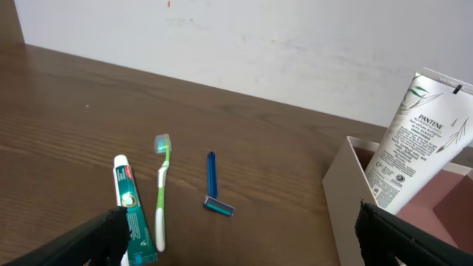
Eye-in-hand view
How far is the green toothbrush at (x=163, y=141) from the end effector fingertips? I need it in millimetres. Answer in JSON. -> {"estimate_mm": 298}
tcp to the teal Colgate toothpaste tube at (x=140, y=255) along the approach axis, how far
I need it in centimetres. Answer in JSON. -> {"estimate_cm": 8.4}
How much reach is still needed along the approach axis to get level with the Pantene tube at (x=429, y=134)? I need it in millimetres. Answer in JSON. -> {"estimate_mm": 135}
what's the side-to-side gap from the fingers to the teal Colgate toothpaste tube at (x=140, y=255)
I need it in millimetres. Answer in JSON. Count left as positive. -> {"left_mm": 94}
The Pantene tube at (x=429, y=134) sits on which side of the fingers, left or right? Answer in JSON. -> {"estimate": "right"}
